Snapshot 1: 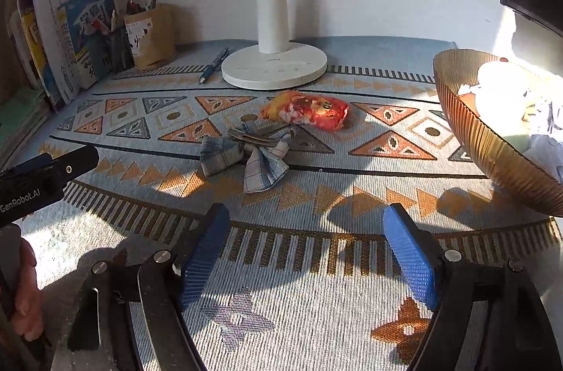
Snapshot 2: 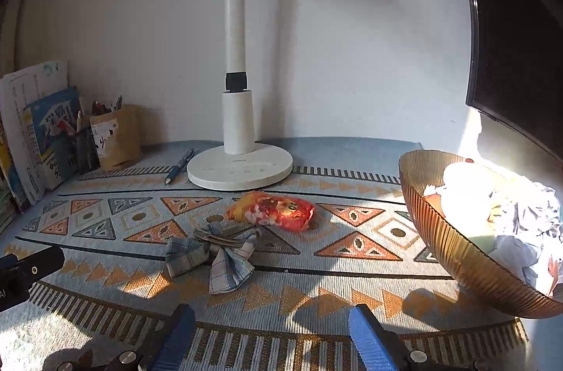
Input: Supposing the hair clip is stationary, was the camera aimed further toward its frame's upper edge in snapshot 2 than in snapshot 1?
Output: Yes.
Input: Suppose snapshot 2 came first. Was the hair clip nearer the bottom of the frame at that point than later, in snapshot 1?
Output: Yes.
